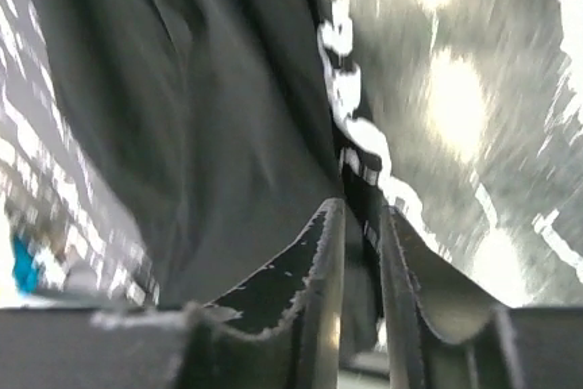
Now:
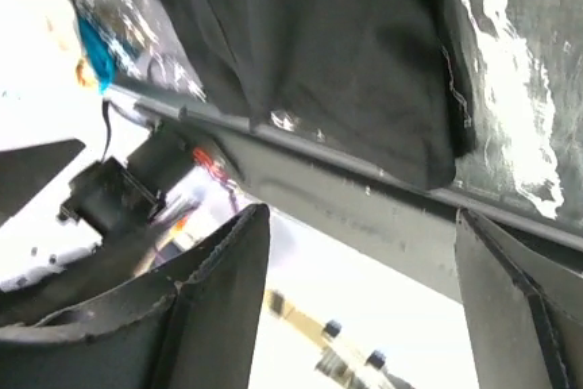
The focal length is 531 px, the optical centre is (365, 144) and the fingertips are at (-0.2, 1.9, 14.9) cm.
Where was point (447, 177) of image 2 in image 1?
[370, 343]
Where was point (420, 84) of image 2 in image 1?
[353, 278]
